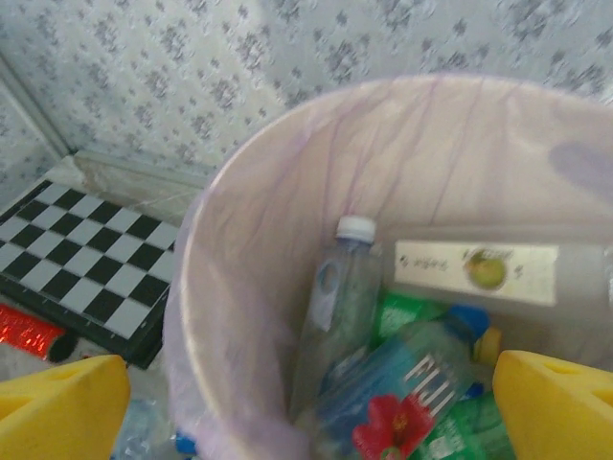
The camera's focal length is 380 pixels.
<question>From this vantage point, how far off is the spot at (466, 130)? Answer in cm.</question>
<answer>26.8 centimetres.</answer>
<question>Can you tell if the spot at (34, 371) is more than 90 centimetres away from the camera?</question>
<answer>No.</answer>
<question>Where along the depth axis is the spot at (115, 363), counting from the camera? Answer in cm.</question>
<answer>8.9 centimetres.</answer>
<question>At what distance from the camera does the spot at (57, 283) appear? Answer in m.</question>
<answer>0.489 metres.</answer>
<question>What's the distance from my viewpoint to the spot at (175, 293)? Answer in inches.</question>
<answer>6.3 inches.</answer>
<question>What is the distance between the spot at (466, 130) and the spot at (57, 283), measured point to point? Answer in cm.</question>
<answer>51.6 centimetres.</answer>
